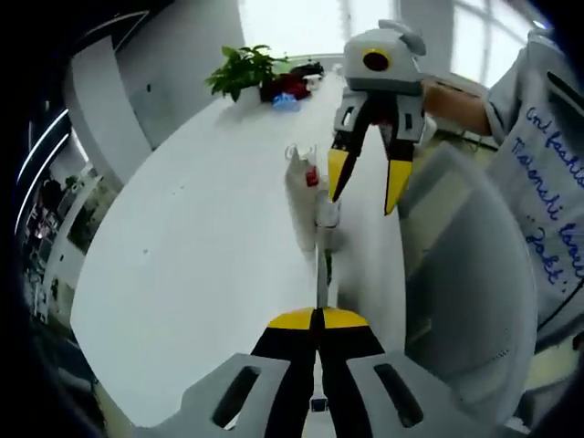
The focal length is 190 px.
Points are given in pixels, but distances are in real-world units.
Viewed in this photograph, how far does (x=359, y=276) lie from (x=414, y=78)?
0.914 ft

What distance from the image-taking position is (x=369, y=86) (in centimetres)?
15.5

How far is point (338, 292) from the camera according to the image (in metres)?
0.282

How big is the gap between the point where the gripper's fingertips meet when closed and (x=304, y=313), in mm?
27

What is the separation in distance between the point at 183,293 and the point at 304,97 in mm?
949

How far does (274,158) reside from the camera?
1.668 ft

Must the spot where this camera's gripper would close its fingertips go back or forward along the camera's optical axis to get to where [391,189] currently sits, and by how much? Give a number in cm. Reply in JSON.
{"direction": "forward", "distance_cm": 2.8}

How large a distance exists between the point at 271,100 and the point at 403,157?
973 mm

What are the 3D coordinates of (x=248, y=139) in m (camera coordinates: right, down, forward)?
(-0.215, -0.301, 0.607)

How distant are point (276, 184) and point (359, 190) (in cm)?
19.1

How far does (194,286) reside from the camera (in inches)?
12.02

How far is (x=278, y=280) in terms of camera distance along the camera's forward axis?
0.302 m

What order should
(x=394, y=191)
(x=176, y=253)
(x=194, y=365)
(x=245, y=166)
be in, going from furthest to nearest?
(x=245, y=166) → (x=176, y=253) → (x=194, y=365) → (x=394, y=191)

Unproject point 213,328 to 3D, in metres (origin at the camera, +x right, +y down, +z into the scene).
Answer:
(-0.159, 0.170, 0.259)

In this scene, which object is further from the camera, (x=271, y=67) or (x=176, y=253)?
(x=271, y=67)

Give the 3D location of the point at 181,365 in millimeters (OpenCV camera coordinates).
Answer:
(-226, 245, 213)

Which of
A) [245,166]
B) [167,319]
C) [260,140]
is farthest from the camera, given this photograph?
[260,140]

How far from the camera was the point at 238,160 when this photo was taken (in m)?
0.530

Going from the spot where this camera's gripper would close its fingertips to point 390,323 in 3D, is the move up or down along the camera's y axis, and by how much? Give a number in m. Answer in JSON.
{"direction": "down", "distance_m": 0.095}

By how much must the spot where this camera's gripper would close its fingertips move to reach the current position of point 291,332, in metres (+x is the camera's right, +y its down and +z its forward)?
(-0.006, -0.001, -0.045)

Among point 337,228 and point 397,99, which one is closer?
point 397,99

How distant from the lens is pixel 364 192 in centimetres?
39.8

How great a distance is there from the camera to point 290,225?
1.200 ft

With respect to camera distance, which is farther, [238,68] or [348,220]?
[238,68]

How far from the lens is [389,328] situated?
239 millimetres

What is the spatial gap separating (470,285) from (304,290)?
0.259m

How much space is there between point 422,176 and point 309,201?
24.2 centimetres
